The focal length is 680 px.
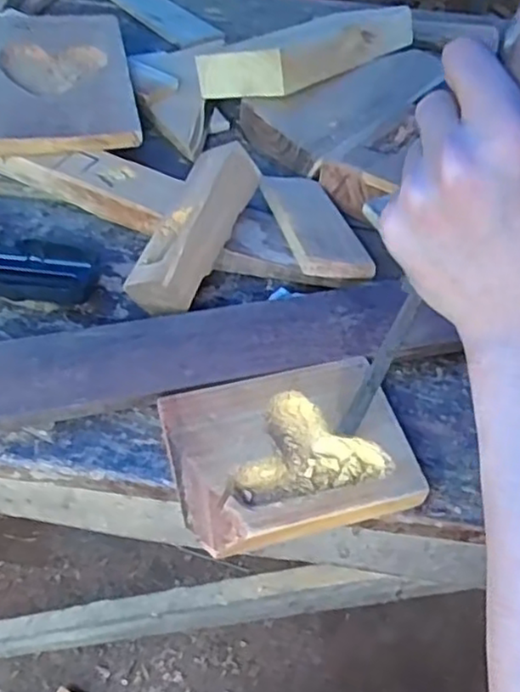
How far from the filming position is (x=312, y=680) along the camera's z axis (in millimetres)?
996

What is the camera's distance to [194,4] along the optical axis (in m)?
0.923

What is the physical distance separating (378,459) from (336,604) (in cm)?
22.4

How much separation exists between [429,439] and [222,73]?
15.72 inches

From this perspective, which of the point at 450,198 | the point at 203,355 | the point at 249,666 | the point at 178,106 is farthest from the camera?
the point at 249,666

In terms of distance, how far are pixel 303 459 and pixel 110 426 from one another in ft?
0.421

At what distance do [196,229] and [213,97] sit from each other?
0.796 feet

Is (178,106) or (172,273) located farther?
(178,106)

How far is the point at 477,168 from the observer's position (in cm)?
26.7

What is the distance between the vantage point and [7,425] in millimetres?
438

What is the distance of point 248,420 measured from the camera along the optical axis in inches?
16.75

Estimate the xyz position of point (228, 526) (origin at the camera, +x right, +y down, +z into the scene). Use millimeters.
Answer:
(-18, 104, 387)

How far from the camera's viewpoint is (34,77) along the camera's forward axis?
2.145 ft

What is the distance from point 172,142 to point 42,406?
1.078 ft

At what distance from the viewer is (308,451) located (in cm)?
43.1

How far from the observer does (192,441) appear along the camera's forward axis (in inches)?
16.40

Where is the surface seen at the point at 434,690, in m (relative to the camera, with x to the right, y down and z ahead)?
(0.256, 0.506, 0.992)

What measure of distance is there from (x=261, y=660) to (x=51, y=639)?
0.413 m

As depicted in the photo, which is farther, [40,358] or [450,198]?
[40,358]

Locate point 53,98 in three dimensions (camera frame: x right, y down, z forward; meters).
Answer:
(-0.191, -0.228, 0.626)

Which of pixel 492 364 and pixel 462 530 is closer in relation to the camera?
pixel 492 364

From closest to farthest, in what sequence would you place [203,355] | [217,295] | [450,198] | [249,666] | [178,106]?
[450,198] < [203,355] < [217,295] < [178,106] < [249,666]

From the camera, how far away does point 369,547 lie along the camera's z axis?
48.7 centimetres
